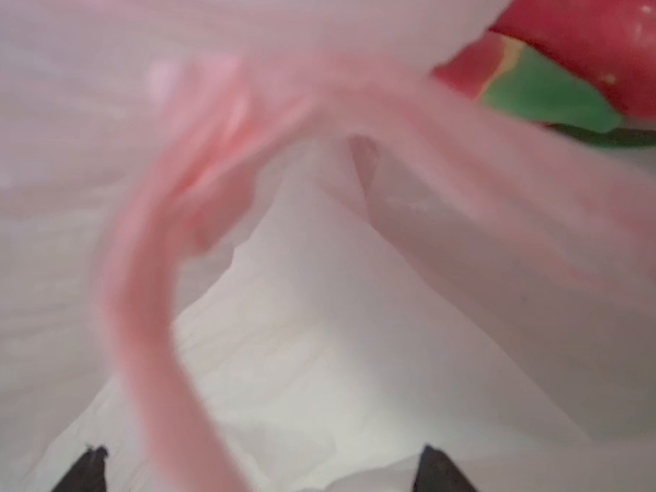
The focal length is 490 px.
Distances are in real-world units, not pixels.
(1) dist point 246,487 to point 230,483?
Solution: around 0.7 cm
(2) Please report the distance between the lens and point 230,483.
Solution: around 20.8 cm
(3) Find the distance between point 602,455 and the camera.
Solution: around 18.3 cm
